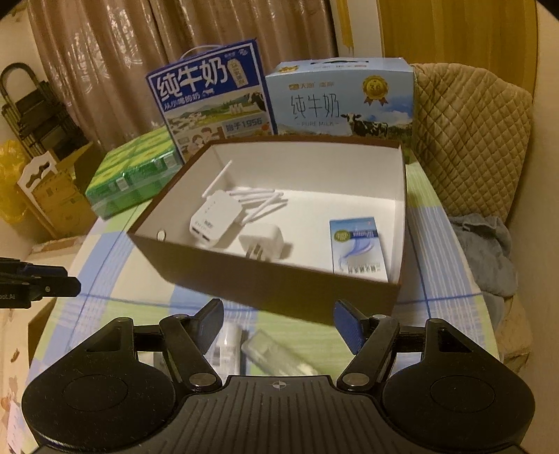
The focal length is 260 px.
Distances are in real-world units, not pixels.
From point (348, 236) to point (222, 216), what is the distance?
0.634 ft

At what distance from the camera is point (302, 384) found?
0.054 m

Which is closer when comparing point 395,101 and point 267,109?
point 395,101

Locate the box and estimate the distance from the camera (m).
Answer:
(280, 279), 0.240 m

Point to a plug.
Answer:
[262, 241]

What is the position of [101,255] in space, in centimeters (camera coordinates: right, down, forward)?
(-37.5, 2.9, 45.9)

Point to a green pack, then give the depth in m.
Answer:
[133, 174], 0.489 m

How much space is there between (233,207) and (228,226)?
0.111 feet

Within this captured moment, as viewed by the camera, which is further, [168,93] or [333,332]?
[168,93]

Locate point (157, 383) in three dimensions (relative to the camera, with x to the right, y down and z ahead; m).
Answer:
(-0.029, 0.034, 0.050)

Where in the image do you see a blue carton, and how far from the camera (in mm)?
[359, 248], 311 mm

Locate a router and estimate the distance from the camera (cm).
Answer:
(210,223), 38.5 cm

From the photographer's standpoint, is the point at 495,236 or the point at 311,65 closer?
the point at 311,65

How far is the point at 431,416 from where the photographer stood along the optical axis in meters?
0.039

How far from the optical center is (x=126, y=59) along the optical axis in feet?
3.210

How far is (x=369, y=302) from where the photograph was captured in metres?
0.217

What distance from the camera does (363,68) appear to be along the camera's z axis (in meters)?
0.343

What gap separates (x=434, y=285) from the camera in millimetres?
290

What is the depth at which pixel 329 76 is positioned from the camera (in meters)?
0.367

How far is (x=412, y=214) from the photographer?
374mm

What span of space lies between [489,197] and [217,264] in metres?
0.716

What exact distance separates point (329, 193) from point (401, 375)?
1.315 feet
